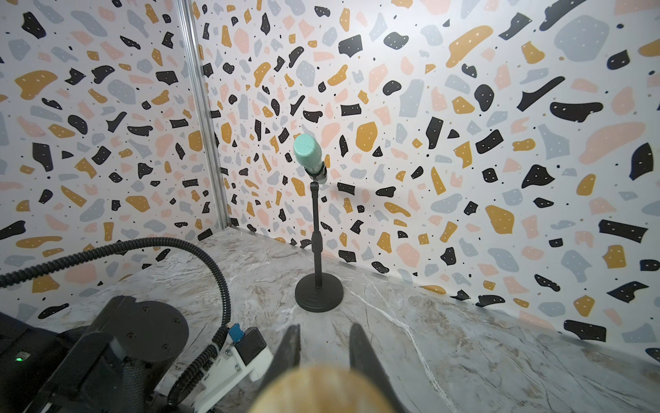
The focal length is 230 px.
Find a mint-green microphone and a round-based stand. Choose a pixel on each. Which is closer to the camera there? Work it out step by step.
Mint-green microphone: at (308, 152), depth ≈ 36.1 cm
Round-based stand: at (317, 300), depth ≈ 51.2 cm
Comparison: 36.1 < 51.2
Closer: mint-green microphone
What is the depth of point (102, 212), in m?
0.625
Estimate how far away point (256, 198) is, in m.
0.818
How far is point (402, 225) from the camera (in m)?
0.577
